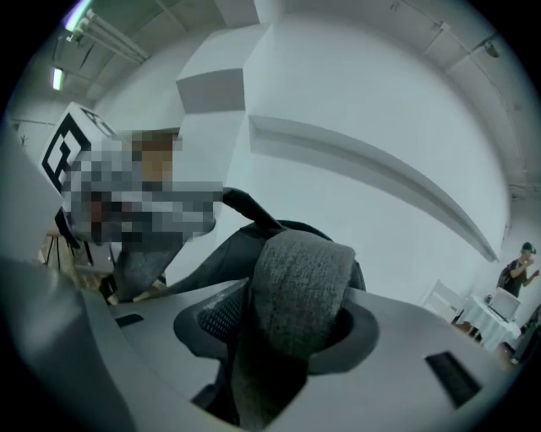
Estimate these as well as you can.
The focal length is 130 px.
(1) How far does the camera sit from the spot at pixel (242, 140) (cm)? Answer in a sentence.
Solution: The z-distance from the camera to the spot at pixel (242, 140) is 61.0 cm.
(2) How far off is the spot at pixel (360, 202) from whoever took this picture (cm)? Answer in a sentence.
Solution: From where the picture was taken, the spot at pixel (360, 202) is about 67.1 cm away.
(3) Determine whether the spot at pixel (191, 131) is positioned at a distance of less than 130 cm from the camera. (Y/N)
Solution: Y
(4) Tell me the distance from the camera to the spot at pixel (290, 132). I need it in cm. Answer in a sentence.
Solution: The spot at pixel (290, 132) sits 62.4 cm from the camera.
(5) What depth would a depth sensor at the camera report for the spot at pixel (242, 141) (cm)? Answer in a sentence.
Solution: The distance from the camera to the spot at pixel (242, 141) is 61.2 cm.
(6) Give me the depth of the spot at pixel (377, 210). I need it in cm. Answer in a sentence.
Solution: The camera sees the spot at pixel (377, 210) at a depth of 66.2 cm.
